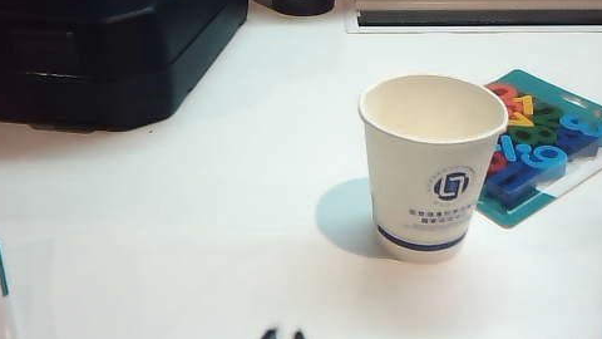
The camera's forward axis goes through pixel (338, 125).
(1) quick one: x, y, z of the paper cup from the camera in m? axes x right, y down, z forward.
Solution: [0.045, 0.019, 0.270]
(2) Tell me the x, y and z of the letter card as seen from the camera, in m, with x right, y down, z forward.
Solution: [0.150, 0.014, 0.396]
